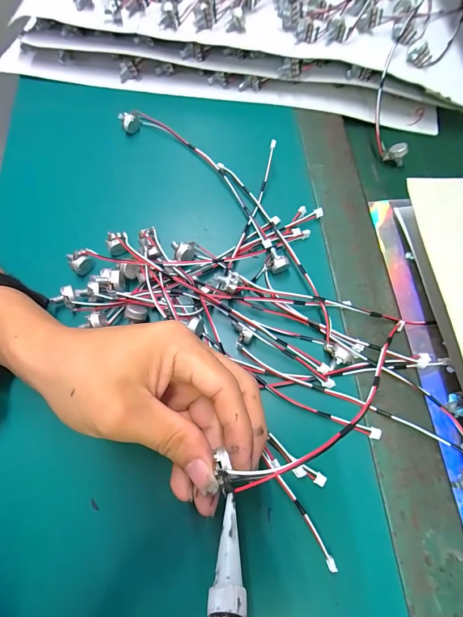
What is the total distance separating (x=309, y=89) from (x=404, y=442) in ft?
1.166

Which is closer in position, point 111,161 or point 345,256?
point 345,256

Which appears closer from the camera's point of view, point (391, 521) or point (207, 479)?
point (207, 479)

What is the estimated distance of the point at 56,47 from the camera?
0.363m

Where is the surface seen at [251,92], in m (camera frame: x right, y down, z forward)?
(0.022, -0.239, 0.363)

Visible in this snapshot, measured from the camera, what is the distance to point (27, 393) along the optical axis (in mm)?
251

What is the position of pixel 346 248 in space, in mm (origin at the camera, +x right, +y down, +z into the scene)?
(104, -53, 296)

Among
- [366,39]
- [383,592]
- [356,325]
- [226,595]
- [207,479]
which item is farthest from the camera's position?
[366,39]

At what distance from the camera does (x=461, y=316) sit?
25.0cm

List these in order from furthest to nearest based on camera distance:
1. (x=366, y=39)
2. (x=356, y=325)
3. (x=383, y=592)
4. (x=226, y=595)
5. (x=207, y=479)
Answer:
(x=366, y=39)
(x=356, y=325)
(x=383, y=592)
(x=207, y=479)
(x=226, y=595)

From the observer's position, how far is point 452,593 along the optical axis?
20.3 cm

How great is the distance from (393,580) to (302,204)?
0.286 meters

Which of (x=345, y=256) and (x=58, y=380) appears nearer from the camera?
(x=58, y=380)

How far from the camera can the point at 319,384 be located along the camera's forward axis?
246mm

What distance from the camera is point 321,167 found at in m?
0.322

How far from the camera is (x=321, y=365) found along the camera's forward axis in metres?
0.249

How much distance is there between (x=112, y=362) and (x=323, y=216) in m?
0.230

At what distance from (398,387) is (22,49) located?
0.529 meters

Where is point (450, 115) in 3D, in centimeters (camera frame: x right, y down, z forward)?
(23.2, -20.4, 35.3)

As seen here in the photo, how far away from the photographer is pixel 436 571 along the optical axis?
0.678ft

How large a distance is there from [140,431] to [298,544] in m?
0.145

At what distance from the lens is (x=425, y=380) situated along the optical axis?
25.9 cm

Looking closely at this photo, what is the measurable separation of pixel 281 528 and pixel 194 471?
10.7cm
